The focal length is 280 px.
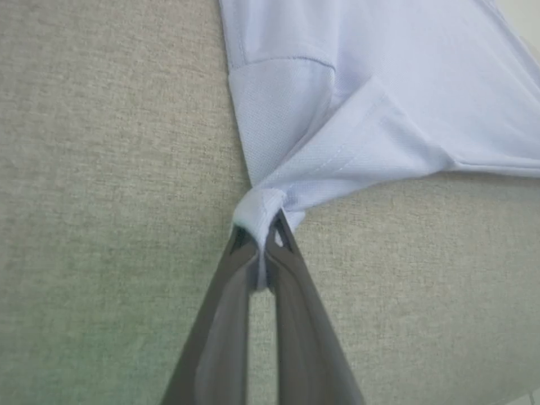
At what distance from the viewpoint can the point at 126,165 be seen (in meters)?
0.106

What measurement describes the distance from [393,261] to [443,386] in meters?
0.078

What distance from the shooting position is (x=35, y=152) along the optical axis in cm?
9.2

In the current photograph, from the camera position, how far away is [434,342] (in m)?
0.162

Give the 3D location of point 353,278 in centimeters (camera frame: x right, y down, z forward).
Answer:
(4.2, 3.9, 14.3)

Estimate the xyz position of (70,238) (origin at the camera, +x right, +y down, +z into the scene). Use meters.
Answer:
(-0.072, 0.013, 0.093)

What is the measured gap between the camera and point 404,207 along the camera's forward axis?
0.168m

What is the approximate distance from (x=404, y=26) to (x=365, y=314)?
0.210 m

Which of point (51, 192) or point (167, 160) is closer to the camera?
point (51, 192)

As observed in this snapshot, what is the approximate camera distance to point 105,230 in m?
0.099

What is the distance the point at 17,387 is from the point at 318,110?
0.160 m

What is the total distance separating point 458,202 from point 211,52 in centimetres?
18.5

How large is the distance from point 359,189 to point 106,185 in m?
0.122

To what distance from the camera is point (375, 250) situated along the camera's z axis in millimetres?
153

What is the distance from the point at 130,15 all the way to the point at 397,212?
0.173m

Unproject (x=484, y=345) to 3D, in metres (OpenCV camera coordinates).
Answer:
(0.137, 0.091, 0.180)

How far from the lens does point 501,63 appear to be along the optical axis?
263 millimetres

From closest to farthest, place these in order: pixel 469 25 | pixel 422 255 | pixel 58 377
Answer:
1. pixel 58 377
2. pixel 422 255
3. pixel 469 25

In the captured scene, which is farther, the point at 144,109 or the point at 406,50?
the point at 406,50

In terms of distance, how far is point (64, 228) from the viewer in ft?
0.305

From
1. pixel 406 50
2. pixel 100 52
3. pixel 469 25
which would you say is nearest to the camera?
pixel 100 52

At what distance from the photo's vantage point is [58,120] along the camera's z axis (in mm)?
97

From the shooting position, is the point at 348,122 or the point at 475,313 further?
the point at 475,313
